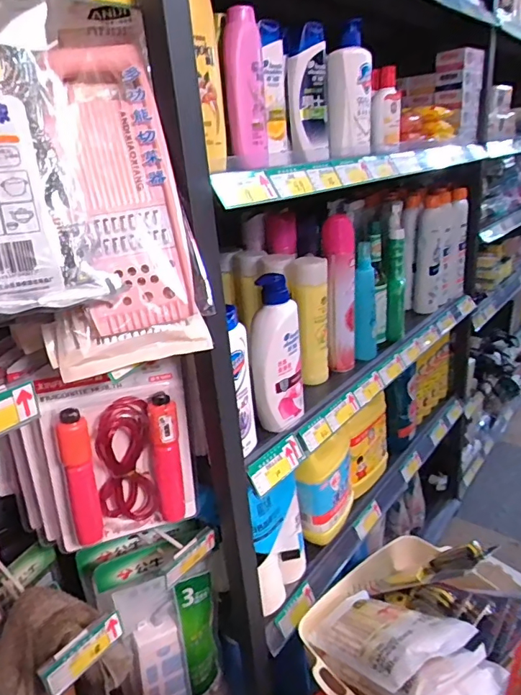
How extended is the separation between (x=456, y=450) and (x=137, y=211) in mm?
1287

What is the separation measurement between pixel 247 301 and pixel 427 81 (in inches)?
23.98

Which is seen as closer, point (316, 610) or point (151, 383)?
point (151, 383)

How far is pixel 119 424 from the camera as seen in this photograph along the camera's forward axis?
54.2 cm

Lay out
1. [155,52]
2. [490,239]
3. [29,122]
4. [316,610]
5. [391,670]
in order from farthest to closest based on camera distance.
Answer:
[490,239] → [316,610] → [391,670] → [155,52] → [29,122]

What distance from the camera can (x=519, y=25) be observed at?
122.3cm

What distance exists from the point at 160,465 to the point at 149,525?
0.099 m

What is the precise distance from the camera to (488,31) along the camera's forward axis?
91.3 cm

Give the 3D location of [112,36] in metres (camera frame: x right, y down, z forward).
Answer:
(-0.141, -0.296, 0.448)

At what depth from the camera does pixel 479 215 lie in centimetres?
112.3

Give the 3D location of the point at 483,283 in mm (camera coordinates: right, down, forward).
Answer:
(582, -166, 1226)

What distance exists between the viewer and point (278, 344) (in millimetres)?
635

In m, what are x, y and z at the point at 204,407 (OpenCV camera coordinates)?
(-0.065, 0.070, 0.547)

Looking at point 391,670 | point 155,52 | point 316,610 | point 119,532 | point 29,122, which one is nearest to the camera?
point 29,122

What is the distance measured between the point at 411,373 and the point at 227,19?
789 millimetres

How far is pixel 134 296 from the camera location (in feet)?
1.428

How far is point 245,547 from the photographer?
2.017ft

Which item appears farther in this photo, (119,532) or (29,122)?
(119,532)

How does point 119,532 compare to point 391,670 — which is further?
point 119,532

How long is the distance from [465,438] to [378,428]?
616 mm

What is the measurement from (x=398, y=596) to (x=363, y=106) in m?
0.729

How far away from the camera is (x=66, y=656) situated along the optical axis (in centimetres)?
48.8

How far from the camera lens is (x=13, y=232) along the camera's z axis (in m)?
0.319
